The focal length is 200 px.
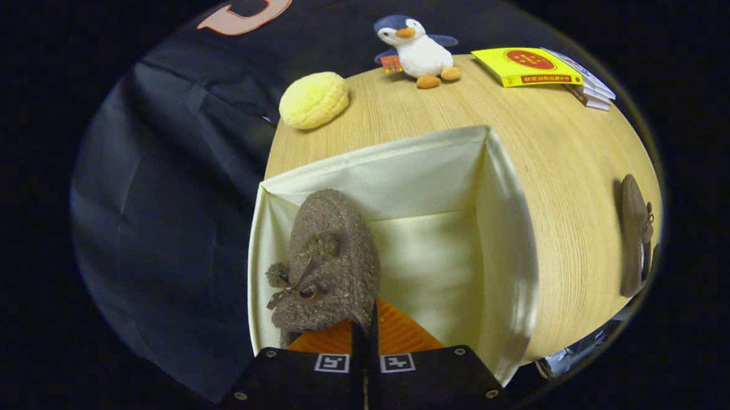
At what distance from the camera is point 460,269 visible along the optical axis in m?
0.224

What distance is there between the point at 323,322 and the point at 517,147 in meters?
0.359

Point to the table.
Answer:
[558, 147]

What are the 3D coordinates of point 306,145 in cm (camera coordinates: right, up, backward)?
(-13.4, 15.8, -43.8)

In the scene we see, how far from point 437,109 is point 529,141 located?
18.2 centimetres

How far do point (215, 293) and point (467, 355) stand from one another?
72.7 cm

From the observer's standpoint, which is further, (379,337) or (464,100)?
(464,100)

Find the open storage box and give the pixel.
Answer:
[501, 234]

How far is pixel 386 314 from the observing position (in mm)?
106

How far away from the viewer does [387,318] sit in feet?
0.337

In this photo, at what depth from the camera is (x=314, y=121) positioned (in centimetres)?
38.8

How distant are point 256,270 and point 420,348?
0.150 metres

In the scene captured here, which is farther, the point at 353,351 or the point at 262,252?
the point at 262,252

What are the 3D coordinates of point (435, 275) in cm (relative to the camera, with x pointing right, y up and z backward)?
(8.9, -10.1, -23.5)

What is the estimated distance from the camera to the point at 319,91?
342mm

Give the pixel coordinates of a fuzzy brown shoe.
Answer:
[327,265]

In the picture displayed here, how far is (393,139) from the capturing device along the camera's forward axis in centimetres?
34.5

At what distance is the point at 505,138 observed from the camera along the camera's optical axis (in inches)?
10.31

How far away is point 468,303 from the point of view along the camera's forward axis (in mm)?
204

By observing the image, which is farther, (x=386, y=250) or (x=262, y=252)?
(x=386, y=250)
